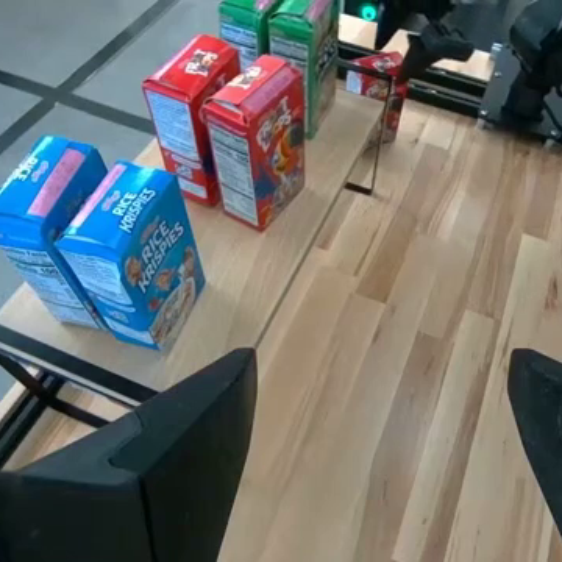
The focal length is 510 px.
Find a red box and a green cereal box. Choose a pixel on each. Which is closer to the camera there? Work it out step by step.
Red box: at (255, 111), depth: about 35.4 cm
Green cereal box: at (303, 24), depth: about 42.2 cm
Depths: 35.4 < 42.2
Closer: red box
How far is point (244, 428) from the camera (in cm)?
9.6
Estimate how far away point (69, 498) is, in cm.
4.5
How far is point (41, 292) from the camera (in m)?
0.350
